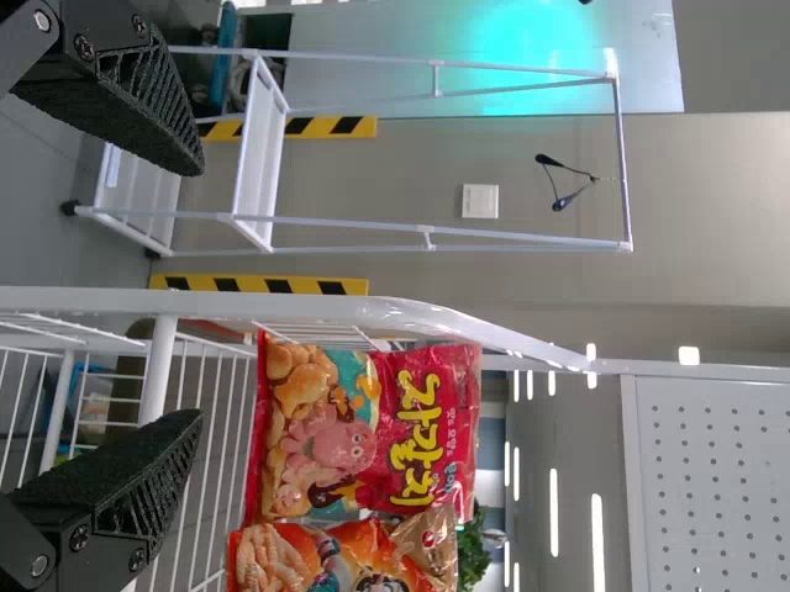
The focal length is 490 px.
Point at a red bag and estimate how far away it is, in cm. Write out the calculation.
Pixel: (358, 428)
Opposite edges: (254, 429), (476, 439)
Span in pixels = sqrt((476 - 254)^2 + (439 - 429)^2) = 222 px
Real span ≈ 20.8 cm
Distance = focal length * real span / span in pixels = 490 * 20.8 / 222 = 45.9 cm
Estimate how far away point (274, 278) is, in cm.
166.5
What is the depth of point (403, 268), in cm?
164.7
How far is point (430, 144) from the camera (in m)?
1.747
